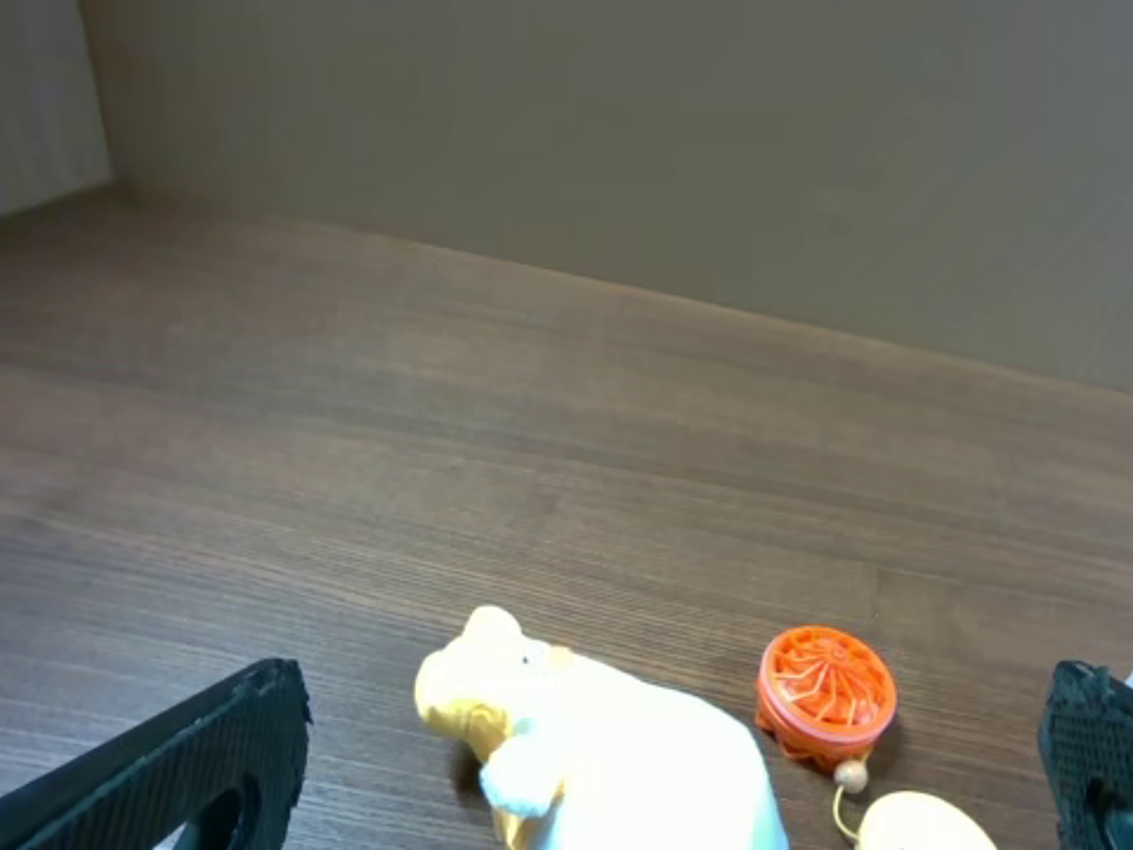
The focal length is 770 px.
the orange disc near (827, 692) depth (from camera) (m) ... 0.284
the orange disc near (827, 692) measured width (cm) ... 5.0
